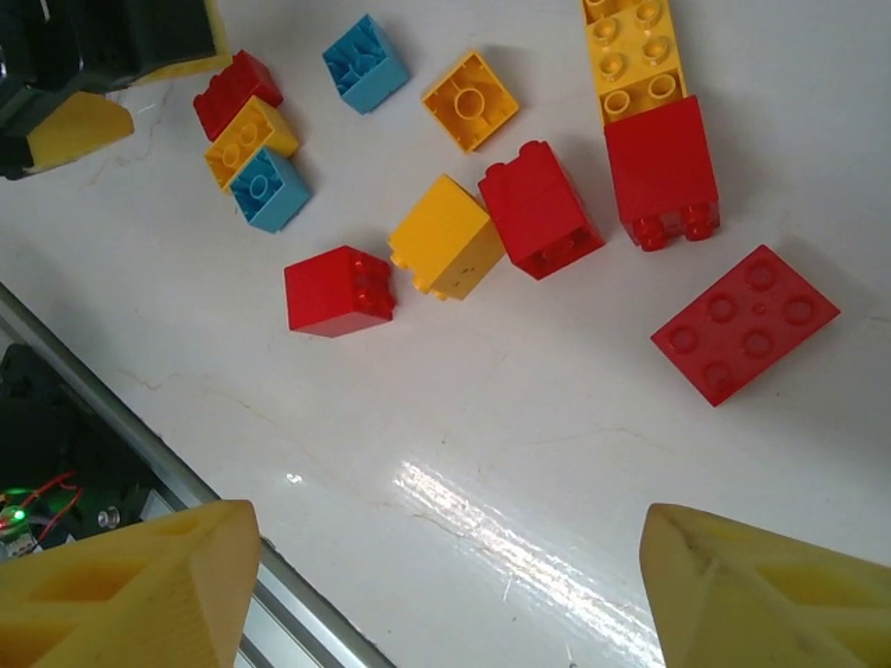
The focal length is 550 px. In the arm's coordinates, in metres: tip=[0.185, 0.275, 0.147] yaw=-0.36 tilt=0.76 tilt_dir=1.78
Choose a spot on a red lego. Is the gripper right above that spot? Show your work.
Red lego: pixel (762, 309)
Going straight down, the gripper lands at: (607, 470)
Offset right in the picture ≈ 0.055 m
Offset up in the picture ≈ 0.055 m
Picture right, in the arm's axes = (cos(yaw), sin(yaw)) = (cos(-0.36), sin(-0.36)) = (0.936, -0.352)
Picture up, in the arm's axes = (-sin(yaw), cos(yaw)) = (0.352, 0.936)
Move = offset right * picture right + offset up * picture up = 0.055 * (0.936, -0.352) + 0.055 * (0.352, 0.936) = (0.071, 0.032) m
Goal = tip + move = (0.185, 0.275) + (0.071, 0.032) = (0.256, 0.307) m
Distance to move = sqrt(0.071^2 + 0.032^2) = 0.078 m
Lined up (within 0.02 m)? 0.078 >= 0.02, so no
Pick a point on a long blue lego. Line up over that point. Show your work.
Long blue lego: pixel (366, 68)
Going straight down, the gripper lands at: (607, 470)
Offset right in the picture ≈ -0.111 m
Offset up in the picture ≈ 0.199 m
Picture right, in the arm's axes = (cos(yaw), sin(yaw)) = (cos(-0.36), sin(-0.36)) = (0.936, -0.352)
Picture up, in the arm's axes = (-sin(yaw), cos(yaw)) = (0.352, 0.936)
Move = offset right * picture right + offset up * picture up = -0.111 * (0.936, -0.352) + 0.199 * (0.352, 0.936) = (-0.034, 0.225) m
Goal = tip + move = (0.185, 0.275) + (-0.034, 0.225) = (0.151, 0.500) m
Distance to move = sqrt((-0.034)^2 + 0.225^2) = 0.228 m
Lined up already (within 0.02 m)? 0.228 >= 0.02, so no
